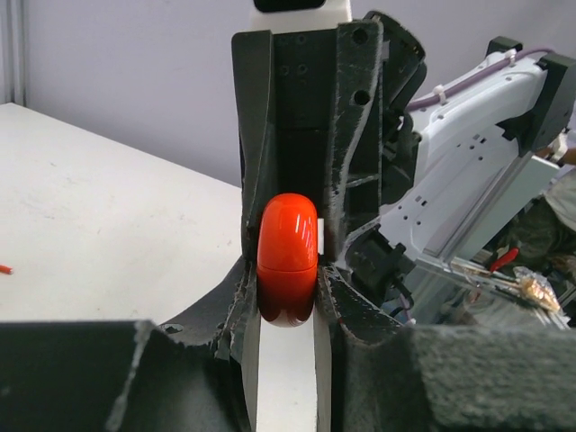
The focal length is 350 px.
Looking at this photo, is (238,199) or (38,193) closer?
(38,193)

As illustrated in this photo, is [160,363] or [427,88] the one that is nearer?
[160,363]

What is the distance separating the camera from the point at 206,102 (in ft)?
2.35

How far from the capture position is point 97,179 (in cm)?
60.6

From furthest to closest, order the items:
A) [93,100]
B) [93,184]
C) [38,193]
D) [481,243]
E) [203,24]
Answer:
[481,243], [93,100], [203,24], [93,184], [38,193]

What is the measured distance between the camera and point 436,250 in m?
0.84

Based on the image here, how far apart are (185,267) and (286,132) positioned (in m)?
0.37

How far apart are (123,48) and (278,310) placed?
29.44 inches

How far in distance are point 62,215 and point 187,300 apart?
228mm

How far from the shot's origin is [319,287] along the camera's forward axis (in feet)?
0.35

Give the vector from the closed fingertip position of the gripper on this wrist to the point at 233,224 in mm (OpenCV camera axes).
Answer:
(-100, -9, 492)

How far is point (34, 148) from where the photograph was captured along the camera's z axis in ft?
2.01

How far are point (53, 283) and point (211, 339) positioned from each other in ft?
1.44

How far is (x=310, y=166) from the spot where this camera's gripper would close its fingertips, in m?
0.07

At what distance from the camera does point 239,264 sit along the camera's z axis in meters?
0.13

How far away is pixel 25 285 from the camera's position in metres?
0.39

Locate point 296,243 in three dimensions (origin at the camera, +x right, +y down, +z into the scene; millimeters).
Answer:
(3, 8, 112)

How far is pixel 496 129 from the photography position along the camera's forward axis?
413 millimetres

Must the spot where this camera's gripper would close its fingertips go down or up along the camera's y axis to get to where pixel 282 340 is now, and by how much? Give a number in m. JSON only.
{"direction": "down", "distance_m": 0.140}

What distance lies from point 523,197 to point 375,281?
1.569ft

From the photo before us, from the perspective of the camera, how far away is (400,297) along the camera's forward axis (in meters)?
0.51

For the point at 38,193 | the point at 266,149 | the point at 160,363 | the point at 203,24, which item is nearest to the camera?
the point at 160,363

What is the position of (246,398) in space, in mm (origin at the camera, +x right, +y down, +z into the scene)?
(-10, 41, 81)

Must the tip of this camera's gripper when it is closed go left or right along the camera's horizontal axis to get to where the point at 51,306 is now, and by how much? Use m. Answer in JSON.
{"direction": "left", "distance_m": 0.261}

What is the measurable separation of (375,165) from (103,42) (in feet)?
2.37

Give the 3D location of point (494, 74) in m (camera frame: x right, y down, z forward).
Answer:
(0.218, -0.154, 0.370)
